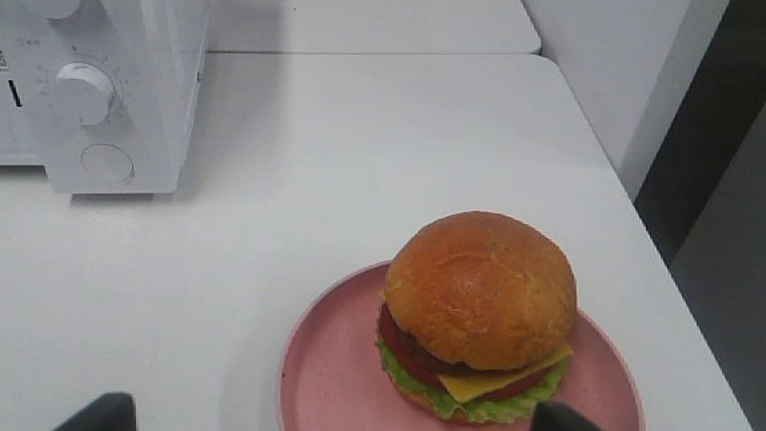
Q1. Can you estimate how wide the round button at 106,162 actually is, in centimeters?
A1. 3.5 centimeters.

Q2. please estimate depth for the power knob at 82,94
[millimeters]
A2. 424 millimeters.

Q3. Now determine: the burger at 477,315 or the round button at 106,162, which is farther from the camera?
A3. The round button.

